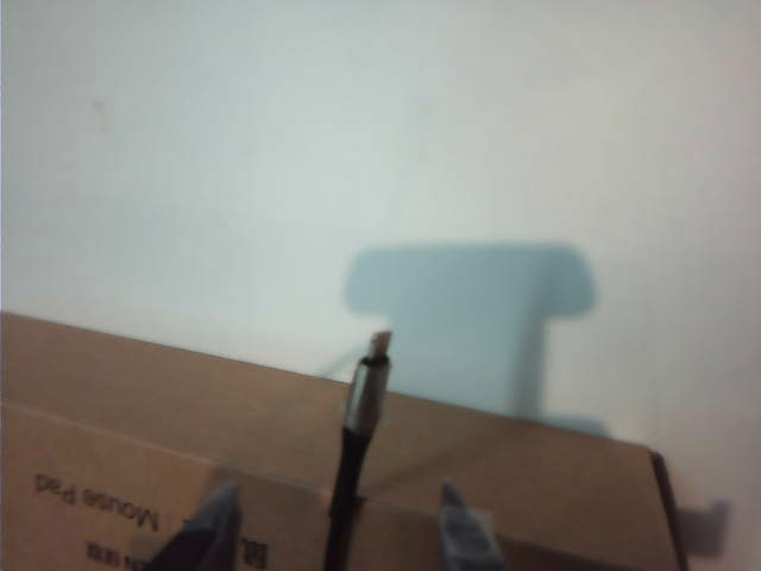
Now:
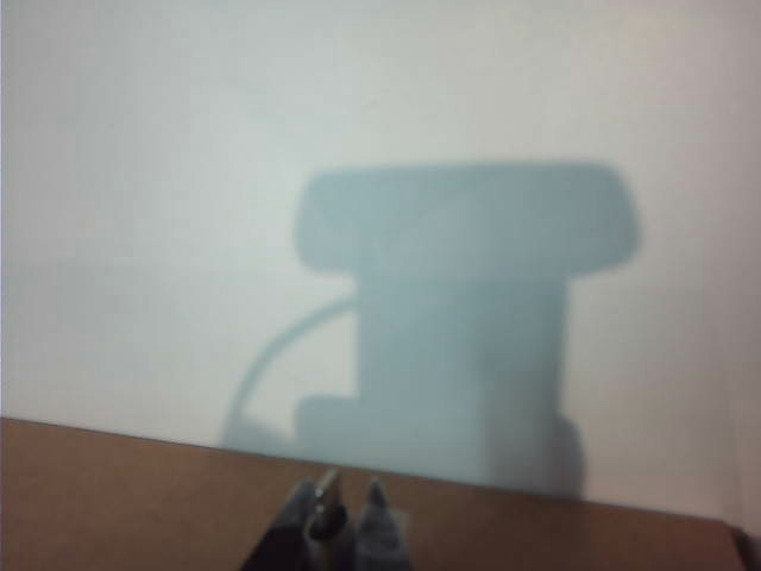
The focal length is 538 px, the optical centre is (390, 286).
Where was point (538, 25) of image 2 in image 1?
[547, 70]
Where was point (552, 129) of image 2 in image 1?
[549, 142]
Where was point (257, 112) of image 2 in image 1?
[336, 108]
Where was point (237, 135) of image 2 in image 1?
[318, 123]
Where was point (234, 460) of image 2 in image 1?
[274, 376]
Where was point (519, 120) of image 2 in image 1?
[526, 134]
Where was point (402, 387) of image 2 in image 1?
[415, 328]
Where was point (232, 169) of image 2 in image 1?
[310, 148]
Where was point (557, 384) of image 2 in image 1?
[533, 333]
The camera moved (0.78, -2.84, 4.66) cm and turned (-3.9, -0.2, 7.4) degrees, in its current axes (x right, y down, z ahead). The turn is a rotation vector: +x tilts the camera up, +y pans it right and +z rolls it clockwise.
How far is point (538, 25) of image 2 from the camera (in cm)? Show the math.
Same point in image 1: (547, 70)
Lens distortion: small
Corrected for the turn = (547, 70) rotated by (3.9, 0.2, -7.4) degrees = (522, 7)
Disparity in y = 7 - 25 = -18 px
Pixels from centre = 7 - 286 = -279 px
Depth = (focal length × move down - pixels from centre × move ahead) / disparity = (538 × (-2.84) - (-279) × 4.66) / (-18) = (-1527.92 - (-1300.14)) / (-18) = -227.78 / (-18) = 12.7 cm
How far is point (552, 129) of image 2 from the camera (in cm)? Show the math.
Same point in image 1: (549, 142)
Lens distortion: small
Corrected for the turn = (549, 142) rotated by (3.9, 0.2, -7.4) degrees = (532, 82)
Disparity in y = 82 - 129 = -47 px
Pixels from centre = 82 - 286 = -204 px
Depth = (focal length × move down - pixels from centre × move ahead) / disparity = (538 × (-2.84) - (-204) × 4.66) / (-47) = (-1527.92 - (-950.64)) / (-47) = -577.28 / (-47) = 12.3 cm
